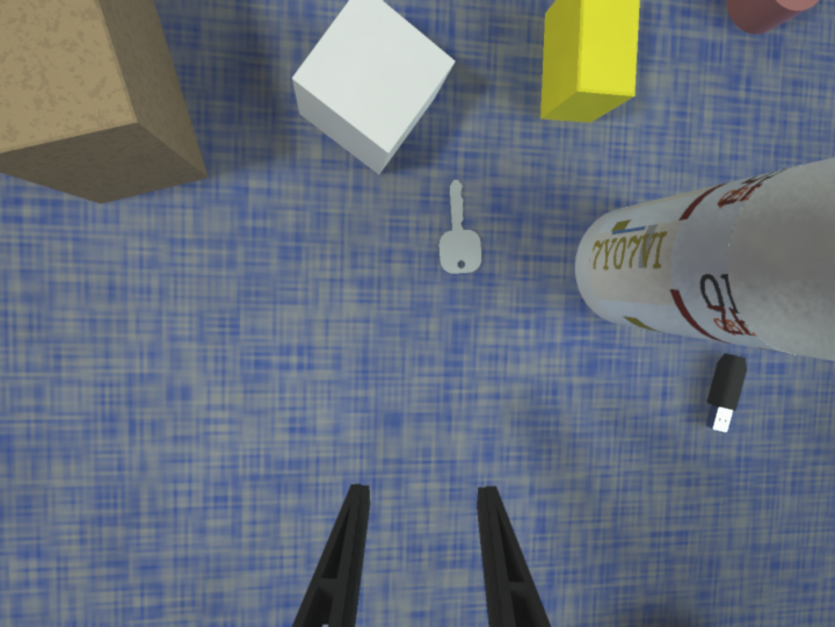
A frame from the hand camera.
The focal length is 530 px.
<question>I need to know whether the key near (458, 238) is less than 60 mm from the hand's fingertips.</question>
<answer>No</answer>
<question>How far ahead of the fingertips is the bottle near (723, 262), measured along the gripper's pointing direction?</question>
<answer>66 mm</answer>
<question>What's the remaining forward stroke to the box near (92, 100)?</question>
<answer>69 mm</answer>
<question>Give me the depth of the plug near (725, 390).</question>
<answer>276 mm</answer>
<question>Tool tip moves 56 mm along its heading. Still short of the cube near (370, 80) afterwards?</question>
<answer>Yes</answer>
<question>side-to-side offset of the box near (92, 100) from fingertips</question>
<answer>Left 95 mm</answer>
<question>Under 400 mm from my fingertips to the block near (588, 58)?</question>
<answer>Yes</answer>
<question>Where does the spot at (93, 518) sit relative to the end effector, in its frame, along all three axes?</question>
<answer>Left 151 mm, then down 100 mm, then forward 78 mm</answer>
